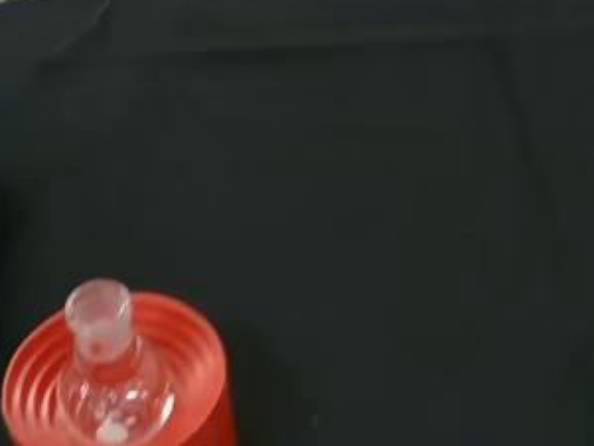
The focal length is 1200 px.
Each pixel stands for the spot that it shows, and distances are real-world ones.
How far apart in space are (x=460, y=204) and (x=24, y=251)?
0.758 ft

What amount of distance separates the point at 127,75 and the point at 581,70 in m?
0.27

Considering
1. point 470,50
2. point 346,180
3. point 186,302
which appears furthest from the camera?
point 470,50

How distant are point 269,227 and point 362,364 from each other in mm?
103

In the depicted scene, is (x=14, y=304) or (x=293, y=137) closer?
(x=14, y=304)

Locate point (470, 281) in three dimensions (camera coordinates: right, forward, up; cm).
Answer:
(8.5, 60.1, -2.8)

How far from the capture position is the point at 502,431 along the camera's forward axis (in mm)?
536

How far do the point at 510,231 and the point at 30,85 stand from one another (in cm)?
31.1

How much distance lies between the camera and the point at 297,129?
2.283 ft

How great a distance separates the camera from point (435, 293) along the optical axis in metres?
0.60

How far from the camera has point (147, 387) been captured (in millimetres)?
499

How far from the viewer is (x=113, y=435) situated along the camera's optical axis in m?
0.49

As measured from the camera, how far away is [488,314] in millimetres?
585

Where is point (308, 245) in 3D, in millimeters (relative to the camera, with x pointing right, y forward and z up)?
(6, 625, -12)

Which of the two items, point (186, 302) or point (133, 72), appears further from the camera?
point (133, 72)

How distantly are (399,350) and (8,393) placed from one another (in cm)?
18.1

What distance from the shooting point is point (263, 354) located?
1.877 ft

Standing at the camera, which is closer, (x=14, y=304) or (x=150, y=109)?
(x=14, y=304)

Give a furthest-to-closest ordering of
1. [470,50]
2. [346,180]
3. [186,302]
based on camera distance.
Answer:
[470,50]
[346,180]
[186,302]

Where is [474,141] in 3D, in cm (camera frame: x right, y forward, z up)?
(9.9, 67.9, 4.6)

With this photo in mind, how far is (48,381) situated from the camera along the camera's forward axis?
0.52 m

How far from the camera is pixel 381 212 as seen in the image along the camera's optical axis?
64.1 centimetres

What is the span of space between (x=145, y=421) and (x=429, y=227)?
20.2 centimetres
